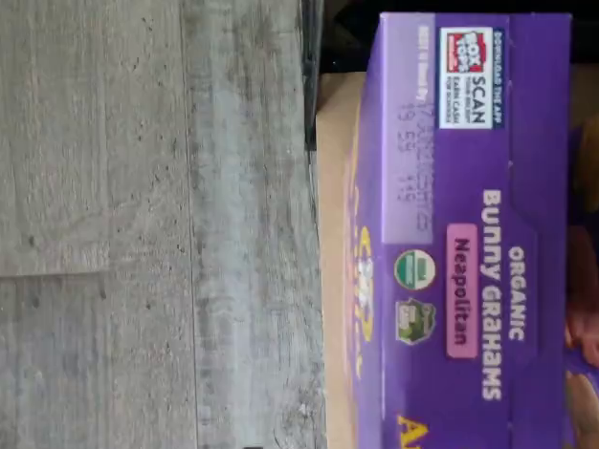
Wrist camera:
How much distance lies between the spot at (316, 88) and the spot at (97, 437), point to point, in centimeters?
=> 28.0
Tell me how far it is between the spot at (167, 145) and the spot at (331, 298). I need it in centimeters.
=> 16.9
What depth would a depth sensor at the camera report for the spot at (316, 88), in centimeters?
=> 29.8
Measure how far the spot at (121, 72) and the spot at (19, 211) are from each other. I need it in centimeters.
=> 12.1
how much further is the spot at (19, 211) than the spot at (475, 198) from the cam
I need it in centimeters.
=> 27.2
